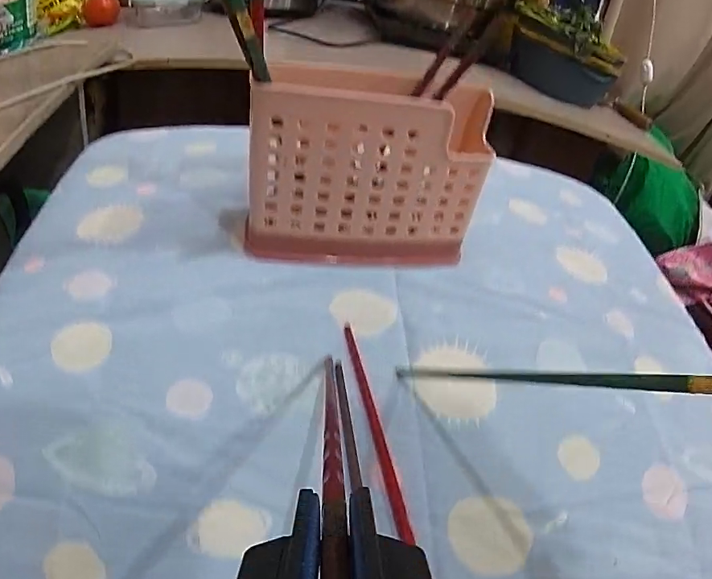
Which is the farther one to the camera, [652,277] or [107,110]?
[107,110]

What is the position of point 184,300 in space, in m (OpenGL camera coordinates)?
(-0.124, -0.006, -0.345)

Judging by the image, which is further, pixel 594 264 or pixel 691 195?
pixel 691 195

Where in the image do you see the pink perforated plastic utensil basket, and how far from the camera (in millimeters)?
[365, 181], 359 millimeters

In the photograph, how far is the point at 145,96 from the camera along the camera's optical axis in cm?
79.2

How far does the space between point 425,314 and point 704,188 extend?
4.402 ft

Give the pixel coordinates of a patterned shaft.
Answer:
(335, 479)

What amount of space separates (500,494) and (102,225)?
1.255 ft

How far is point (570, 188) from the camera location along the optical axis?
2.056ft

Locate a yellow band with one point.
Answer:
(708,386)

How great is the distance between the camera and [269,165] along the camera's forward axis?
34.4cm

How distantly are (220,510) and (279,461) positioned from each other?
0.046m

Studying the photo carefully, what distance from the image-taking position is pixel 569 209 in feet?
1.868

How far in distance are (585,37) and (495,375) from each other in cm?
74.3

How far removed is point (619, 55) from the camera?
824 mm

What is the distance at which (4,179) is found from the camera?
57.1 centimetres

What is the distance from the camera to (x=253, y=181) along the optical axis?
356mm

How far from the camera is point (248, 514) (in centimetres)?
23.9

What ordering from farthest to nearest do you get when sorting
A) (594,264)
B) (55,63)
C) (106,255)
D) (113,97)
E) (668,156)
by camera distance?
1. (668,156)
2. (113,97)
3. (55,63)
4. (594,264)
5. (106,255)

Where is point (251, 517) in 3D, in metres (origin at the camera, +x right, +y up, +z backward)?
(-0.056, -0.120, -0.239)
